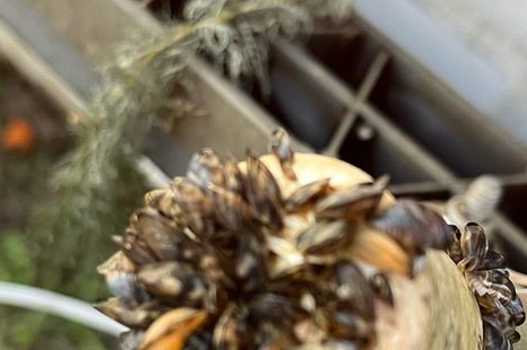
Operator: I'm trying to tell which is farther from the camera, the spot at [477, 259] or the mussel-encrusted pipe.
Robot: Farther: the spot at [477, 259]
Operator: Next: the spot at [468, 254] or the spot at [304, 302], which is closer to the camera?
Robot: The spot at [304, 302] is the nearer one.
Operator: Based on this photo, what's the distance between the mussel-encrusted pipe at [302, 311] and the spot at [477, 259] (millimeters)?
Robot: About 86 millimeters.
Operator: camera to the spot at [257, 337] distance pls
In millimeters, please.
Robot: Depth: 309 millimeters.
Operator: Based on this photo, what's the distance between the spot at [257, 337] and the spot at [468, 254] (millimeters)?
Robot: Somewhere around 91 millimeters.
